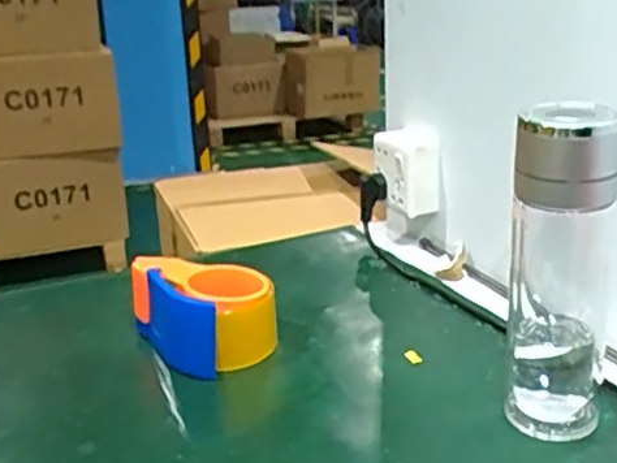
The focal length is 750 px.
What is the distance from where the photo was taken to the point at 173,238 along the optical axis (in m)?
1.323

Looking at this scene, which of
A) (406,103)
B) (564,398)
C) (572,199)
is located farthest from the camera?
(406,103)

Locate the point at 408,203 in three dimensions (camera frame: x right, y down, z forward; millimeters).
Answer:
(118, -33, 881)

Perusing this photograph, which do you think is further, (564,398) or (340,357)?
(340,357)

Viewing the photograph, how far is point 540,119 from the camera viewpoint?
0.496m

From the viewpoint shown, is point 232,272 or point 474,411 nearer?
point 474,411

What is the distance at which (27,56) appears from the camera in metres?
2.259

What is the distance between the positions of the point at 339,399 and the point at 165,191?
2.413 feet

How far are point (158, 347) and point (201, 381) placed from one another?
0.236 feet

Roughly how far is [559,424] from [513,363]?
0.183 ft

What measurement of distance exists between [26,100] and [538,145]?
2.397 meters

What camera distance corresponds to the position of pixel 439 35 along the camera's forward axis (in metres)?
0.922

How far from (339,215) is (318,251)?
23.6 centimetres

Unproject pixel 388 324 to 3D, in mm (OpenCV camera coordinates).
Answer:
(79, 92, 736)

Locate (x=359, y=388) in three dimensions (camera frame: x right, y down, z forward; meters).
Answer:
(0.043, 0.132, 0.630)

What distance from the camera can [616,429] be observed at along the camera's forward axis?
1.833 feet

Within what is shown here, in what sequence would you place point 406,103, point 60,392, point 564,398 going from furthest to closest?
point 406,103 → point 60,392 → point 564,398

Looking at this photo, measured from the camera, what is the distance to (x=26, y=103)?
2605 millimetres

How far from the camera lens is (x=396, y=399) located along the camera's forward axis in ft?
1.995

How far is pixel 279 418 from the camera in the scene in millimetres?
607

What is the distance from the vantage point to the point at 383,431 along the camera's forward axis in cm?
57.4

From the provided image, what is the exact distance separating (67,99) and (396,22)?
2.006 metres

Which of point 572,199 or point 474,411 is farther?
point 474,411
